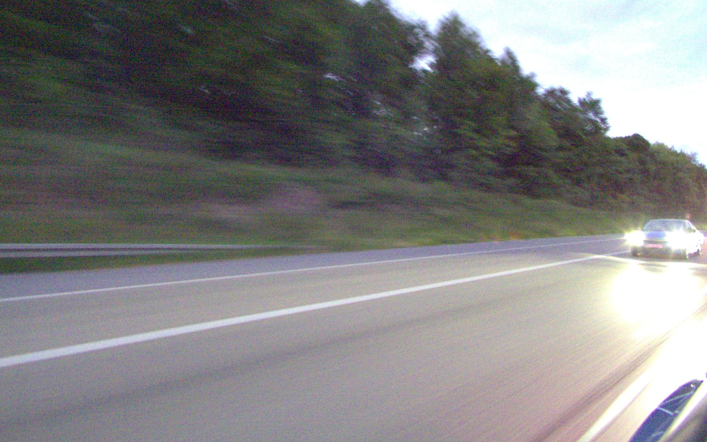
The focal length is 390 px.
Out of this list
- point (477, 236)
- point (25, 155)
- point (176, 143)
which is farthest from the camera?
point (477, 236)

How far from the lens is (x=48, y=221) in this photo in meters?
11.4

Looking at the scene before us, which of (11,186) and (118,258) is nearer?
(118,258)

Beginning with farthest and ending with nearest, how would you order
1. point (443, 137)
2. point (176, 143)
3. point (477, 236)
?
point (443, 137), point (477, 236), point (176, 143)

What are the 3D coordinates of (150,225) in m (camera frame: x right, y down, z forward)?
(-6.70, 0.14, 12.94)

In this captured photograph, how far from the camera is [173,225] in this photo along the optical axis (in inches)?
525

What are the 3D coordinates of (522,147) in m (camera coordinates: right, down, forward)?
(18.34, -7.71, 42.17)

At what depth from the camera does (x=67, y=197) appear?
12308 mm

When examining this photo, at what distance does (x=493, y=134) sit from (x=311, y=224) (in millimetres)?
26722

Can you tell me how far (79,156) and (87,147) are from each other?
114 centimetres

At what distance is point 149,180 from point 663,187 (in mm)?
88884

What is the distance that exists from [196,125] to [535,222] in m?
24.2

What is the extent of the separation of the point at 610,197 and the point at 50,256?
66.9 metres

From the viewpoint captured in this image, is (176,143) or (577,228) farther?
(577,228)

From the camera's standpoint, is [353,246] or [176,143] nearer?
[353,246]

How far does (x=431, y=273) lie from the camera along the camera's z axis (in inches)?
386

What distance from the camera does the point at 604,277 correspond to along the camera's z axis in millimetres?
9353

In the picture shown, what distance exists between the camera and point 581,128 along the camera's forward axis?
53270mm

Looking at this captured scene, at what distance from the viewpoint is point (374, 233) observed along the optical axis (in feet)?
60.5

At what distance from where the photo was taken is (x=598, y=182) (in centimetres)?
6451

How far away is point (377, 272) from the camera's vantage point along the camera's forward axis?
997 centimetres

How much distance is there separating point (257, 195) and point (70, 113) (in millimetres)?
9230

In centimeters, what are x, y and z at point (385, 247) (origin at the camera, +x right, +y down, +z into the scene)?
(139, 112, 1705)
